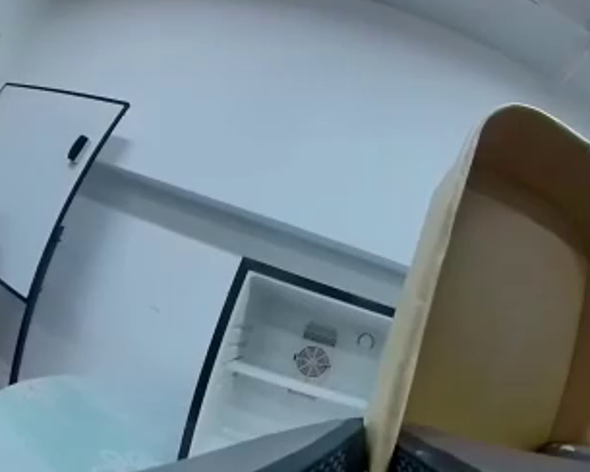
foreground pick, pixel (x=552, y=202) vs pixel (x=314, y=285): pixel (x=552, y=202)
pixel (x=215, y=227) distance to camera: 4.3 ft
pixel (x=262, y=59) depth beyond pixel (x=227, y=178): 0.7 ft
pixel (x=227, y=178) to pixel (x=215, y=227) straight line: 0.7 ft
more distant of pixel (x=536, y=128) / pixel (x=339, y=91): pixel (x=339, y=91)
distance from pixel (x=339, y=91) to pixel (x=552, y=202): 4.6 ft
